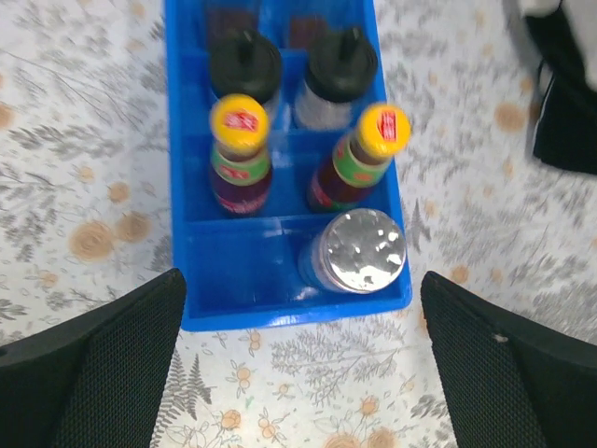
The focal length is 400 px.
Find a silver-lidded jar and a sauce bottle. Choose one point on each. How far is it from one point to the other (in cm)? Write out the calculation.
Silver-lidded jar: at (351, 261), depth ~ 27.1 cm
Sauce bottle: at (351, 172), depth ~ 28.9 cm
Gap across the image ~ 6.3 cm
Depth gap = 28.9 - 27.1 = 1.8 cm
Straight-line distance = sqrt(gap across the image**2 + depth gap**2) = sqrt(6.3**2 + 1.8**2) = 6.6 cm
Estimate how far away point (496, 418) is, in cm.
9.1
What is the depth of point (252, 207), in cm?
35.0
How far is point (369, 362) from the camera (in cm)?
41.7
